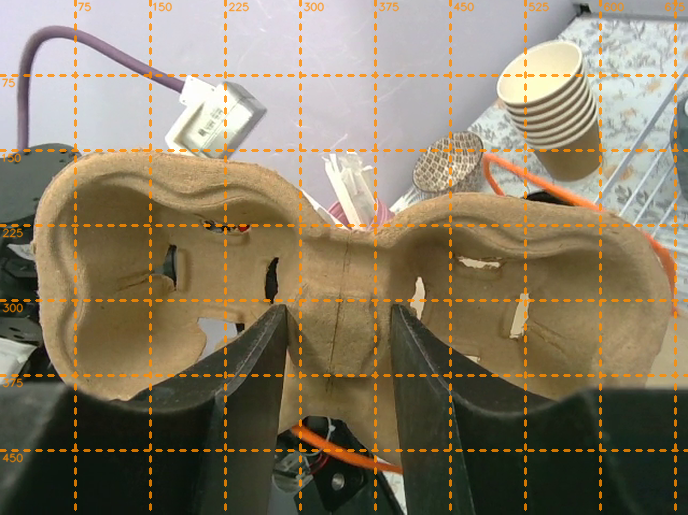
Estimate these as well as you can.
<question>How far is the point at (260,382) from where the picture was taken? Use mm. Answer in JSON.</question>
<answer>{"estimate_mm": 91}</answer>
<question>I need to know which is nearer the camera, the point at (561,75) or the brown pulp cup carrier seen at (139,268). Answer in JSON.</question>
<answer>{"estimate": "brown pulp cup carrier seen at (139,268)"}</answer>
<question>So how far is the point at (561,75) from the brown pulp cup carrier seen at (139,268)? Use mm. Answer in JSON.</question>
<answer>{"estimate_mm": 463}</answer>
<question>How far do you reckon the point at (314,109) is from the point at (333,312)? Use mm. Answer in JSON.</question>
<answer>{"estimate_mm": 593}</answer>
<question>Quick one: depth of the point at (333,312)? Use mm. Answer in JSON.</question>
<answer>{"estimate_mm": 141}</answer>
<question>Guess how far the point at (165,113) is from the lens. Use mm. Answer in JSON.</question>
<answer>{"estimate_mm": 585}</answer>
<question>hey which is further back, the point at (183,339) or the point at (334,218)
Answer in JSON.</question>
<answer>{"estimate": "point at (334,218)"}</answer>
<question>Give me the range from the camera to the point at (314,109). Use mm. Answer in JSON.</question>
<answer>{"estimate_mm": 675}</answer>
